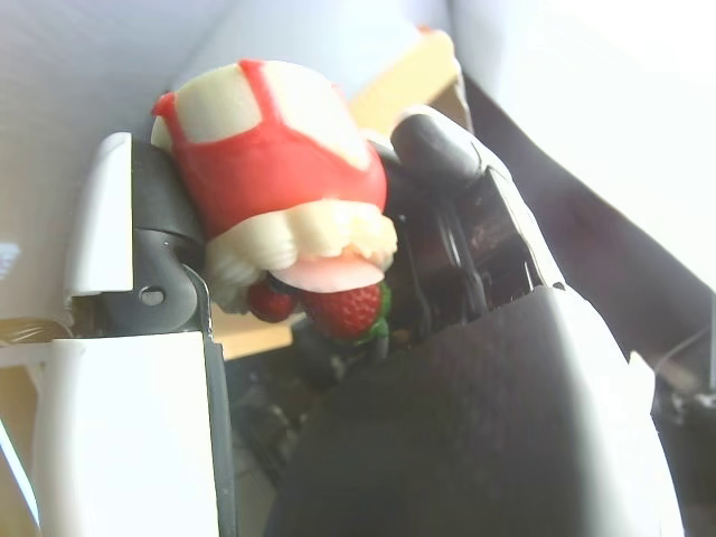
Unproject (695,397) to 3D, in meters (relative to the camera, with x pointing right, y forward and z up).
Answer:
(0.364, 0.423, -0.131)

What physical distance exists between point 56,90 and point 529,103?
0.462 metres

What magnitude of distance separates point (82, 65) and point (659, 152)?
20.78 inches

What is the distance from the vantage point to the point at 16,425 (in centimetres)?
53.7

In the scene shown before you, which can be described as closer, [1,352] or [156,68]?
[156,68]

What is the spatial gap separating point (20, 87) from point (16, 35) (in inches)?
1.24

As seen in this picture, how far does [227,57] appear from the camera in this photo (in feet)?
0.838

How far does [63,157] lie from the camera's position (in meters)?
0.263

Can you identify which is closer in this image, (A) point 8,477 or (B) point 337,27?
(B) point 337,27

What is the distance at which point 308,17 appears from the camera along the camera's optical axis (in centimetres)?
23.7

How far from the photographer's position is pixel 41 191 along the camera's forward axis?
0.272 metres

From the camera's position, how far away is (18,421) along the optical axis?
1.780 ft

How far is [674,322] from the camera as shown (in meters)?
0.482

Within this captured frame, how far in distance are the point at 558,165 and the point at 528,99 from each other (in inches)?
4.31

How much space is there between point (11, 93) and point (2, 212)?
0.097 m

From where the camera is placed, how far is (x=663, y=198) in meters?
0.443

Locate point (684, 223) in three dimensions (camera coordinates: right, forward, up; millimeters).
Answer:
(370, 448, 77)

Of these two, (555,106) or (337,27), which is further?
(555,106)

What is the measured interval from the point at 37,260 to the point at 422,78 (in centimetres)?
35.1

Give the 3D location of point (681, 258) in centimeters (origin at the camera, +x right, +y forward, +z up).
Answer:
(39.6, 48.3, 3.5)

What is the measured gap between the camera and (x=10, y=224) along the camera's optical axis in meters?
0.275
